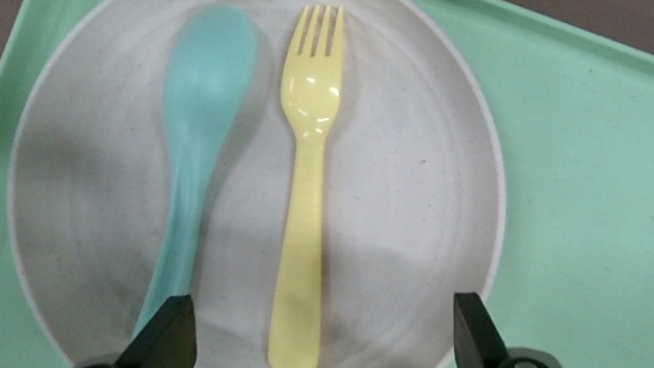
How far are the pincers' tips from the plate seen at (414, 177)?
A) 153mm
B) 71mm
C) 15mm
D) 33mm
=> B
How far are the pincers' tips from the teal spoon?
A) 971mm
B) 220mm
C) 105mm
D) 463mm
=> C
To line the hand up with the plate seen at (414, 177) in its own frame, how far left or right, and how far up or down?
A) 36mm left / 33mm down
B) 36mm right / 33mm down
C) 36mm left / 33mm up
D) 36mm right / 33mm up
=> D
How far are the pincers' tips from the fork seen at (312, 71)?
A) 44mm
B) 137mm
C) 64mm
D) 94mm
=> D
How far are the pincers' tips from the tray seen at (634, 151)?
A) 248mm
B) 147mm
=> B
